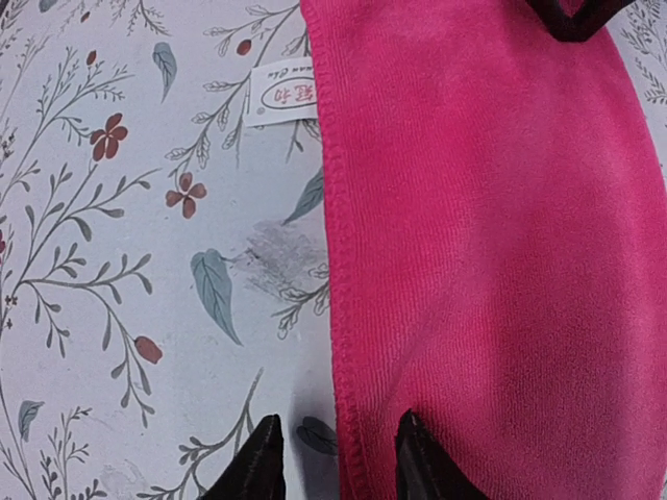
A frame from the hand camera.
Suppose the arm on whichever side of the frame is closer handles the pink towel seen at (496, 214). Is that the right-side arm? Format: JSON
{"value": "yes"}
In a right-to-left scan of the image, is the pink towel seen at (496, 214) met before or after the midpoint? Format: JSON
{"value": "before"}
